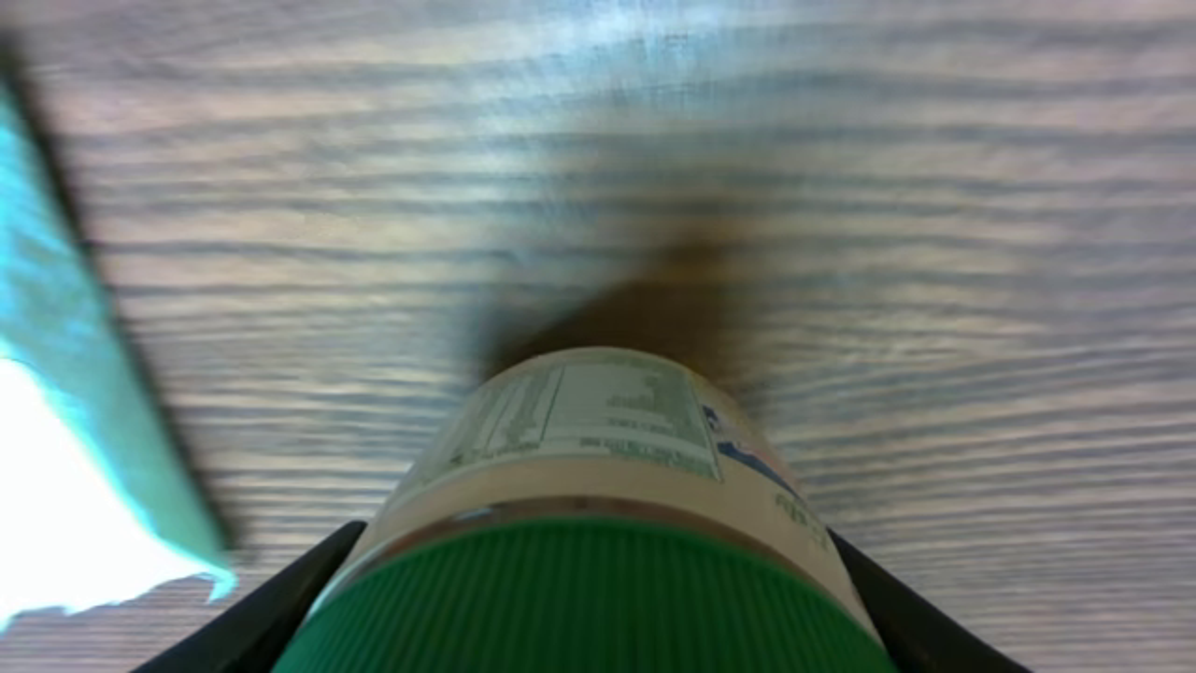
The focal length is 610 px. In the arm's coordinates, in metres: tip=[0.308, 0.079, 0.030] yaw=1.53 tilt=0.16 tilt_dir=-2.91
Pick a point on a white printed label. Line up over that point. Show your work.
White printed label: at (595, 445)
Going straight down, the gripper lands at: (601, 440)
Error right in the picture ≈ 0.001 m
Error up in the picture ≈ 0.027 m
Picture right, in the arm's axes = (cos(yaw), sin(yaw)) = (cos(1.53), sin(1.53)) = (0.041, 0.999)
Picture up, in the arm's axes = (-sin(yaw), cos(yaw)) = (-0.999, 0.041)
Move = error right · picture right + error up · picture up = 0.001 · (0.041, 0.999) + 0.027 · (-0.999, 0.041) = (-0.027, 0.002) m
Target = tip + move = (0.308, 0.079) + (-0.027, 0.002) = (0.281, 0.081) m
Length of the move = √((-0.027)² + 0.002²) = 0.027 m
Lined up before the move (within 0.02 m)? 0.027 ≥ 0.02, so no
